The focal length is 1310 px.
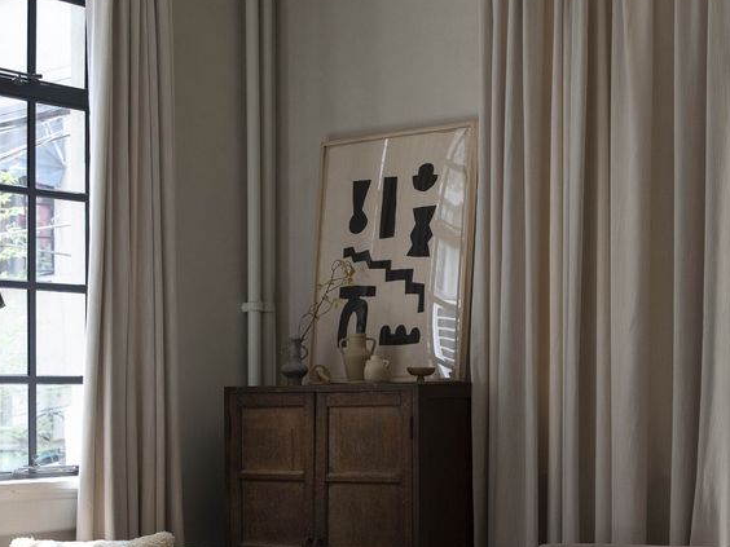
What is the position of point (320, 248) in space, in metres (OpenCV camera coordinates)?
(-0.19, -0.10, 5.53)

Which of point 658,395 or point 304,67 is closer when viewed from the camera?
point 658,395

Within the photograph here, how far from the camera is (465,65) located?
519 cm

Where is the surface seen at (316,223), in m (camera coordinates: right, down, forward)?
(-0.21, -0.21, 5.58)

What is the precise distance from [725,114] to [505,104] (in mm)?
851

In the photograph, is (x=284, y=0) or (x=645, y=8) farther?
(x=284, y=0)

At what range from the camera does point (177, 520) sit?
5.01 m

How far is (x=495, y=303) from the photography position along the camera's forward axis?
485 centimetres

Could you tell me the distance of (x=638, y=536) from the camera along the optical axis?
431 centimetres

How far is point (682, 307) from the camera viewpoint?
435cm

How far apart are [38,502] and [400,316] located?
5.11ft

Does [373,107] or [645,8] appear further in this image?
[373,107]

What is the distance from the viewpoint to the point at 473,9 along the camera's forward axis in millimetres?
5178

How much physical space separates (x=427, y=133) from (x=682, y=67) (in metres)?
1.15

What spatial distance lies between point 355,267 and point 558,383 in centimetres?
113

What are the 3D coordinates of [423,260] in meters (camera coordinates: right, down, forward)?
(0.23, -0.05, 5.17)

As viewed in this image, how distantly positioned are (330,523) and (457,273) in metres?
1.08

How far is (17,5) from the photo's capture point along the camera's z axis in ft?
16.8

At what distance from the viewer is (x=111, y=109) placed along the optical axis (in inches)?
198

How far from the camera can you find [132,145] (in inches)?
200

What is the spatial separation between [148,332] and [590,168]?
1.77m
